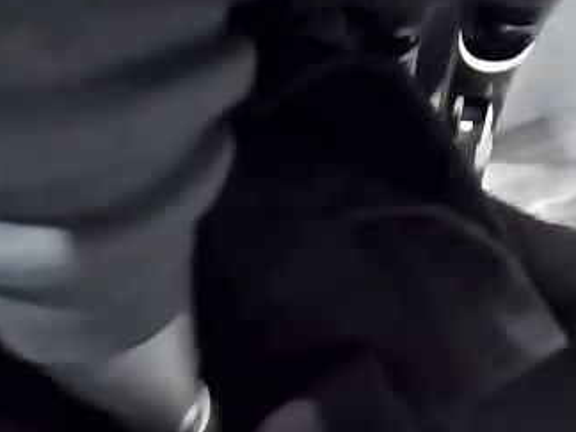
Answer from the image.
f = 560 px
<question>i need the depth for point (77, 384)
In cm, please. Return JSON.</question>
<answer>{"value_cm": 7.4}</answer>
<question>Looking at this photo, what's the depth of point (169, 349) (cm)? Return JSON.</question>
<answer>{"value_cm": 7.6}</answer>
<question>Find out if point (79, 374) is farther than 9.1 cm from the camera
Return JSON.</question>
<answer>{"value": false}</answer>
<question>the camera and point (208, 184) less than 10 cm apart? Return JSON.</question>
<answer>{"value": true}</answer>
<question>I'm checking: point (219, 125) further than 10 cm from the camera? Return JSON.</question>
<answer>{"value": false}</answer>
